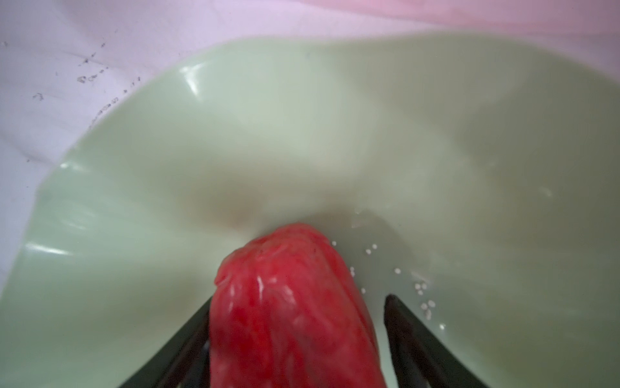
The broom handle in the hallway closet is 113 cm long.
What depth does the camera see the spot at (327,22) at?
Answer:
0.103 meters
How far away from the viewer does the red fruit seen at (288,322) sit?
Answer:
0.064 meters
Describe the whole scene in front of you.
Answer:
A pale green, glossy dish with a wavy rim fills most of the view, and some tiny white bits lie inside it. At the bottom, a shiny, wrinkled red object is between two dark gripper fingers. Behind the dish is a pale pinkish surface with small dark marks at the upper left and a deeper pink area along the top.
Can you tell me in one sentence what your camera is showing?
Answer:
A wrinkled, glossy red object sits between dark gripper fingers over a pale green dish with a few small white specks in it.
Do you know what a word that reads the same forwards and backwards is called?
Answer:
A palindrome
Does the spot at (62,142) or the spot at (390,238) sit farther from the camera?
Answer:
the spot at (62,142)
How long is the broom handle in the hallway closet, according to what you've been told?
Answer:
113 cm
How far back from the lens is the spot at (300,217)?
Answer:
0.110 meters
